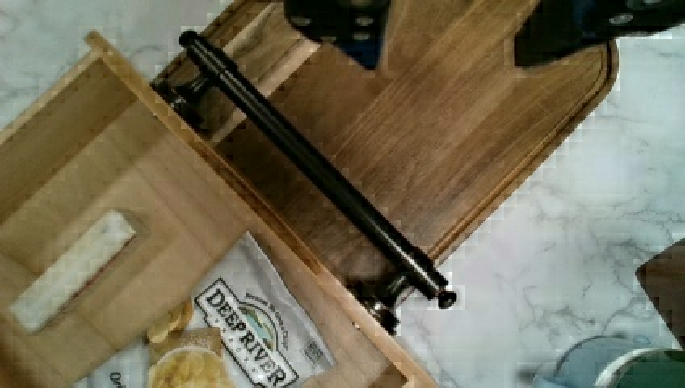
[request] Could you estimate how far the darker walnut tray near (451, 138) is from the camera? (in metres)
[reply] The camera is 0.460m from the darker walnut tray near (451, 138).
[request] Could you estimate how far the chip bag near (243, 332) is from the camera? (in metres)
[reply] The camera is 0.395m from the chip bag near (243, 332).
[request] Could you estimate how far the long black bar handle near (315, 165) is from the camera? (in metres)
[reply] The camera is 0.388m from the long black bar handle near (315, 165).
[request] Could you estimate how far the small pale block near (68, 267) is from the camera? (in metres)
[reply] The camera is 0.403m from the small pale block near (68, 267).
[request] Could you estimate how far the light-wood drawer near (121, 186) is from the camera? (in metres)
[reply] The camera is 0.445m from the light-wood drawer near (121, 186).
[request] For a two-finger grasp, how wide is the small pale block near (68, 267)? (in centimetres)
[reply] About 3.1cm.
